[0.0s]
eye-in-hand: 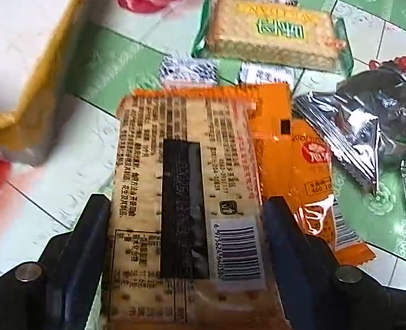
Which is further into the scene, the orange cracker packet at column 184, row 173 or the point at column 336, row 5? It's the point at column 336, row 5.
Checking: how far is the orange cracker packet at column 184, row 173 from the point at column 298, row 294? The distance is about 6.3 centimeters.
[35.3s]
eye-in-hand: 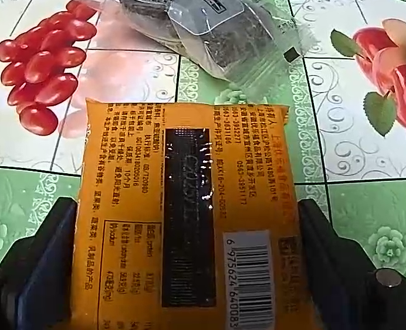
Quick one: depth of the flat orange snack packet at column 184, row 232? Close to 10.5 centimeters.
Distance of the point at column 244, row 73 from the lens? 15.2 centimeters.
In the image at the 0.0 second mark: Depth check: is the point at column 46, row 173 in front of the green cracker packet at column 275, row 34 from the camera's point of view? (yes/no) Yes
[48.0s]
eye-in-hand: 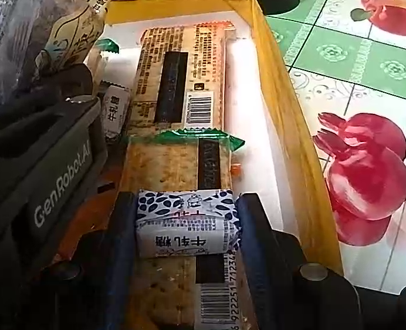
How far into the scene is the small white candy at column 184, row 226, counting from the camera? The depth is 11.6 centimeters.
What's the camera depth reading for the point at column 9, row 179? The depth is 4.8 centimeters.
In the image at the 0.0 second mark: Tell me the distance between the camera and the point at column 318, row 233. Around 15.6 centimeters.
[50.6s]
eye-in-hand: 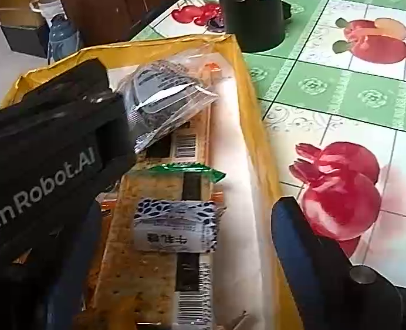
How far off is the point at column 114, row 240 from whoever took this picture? It's 15.4 centimeters away.
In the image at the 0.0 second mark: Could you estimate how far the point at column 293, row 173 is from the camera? Around 16.8 centimeters.
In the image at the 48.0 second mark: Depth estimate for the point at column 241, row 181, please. Roughly 18.8 centimeters.
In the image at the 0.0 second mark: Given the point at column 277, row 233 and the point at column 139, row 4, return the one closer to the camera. The point at column 277, row 233 is nearer the lens.
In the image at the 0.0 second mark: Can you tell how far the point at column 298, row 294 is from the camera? About 8.5 centimeters from the camera.
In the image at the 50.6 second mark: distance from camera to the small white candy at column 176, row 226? It's roughly 14.2 centimeters from the lens.
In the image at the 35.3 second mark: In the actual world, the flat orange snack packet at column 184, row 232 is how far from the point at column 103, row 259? About 2.5 centimeters.
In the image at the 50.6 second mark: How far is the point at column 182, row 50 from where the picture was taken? It's about 26.1 centimeters away.
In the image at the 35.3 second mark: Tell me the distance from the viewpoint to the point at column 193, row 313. The depth is 9.5 centimeters.
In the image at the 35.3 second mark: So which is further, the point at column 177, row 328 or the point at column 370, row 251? the point at column 370, row 251
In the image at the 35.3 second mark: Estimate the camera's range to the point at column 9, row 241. Close to 11.7 centimeters.
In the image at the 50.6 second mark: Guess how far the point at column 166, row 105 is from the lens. Roughly 19.0 centimeters from the viewpoint.
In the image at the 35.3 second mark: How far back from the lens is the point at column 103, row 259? Its depth is about 10.0 centimeters.
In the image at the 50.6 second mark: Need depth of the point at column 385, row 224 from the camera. Its depth is about 18.5 centimeters.
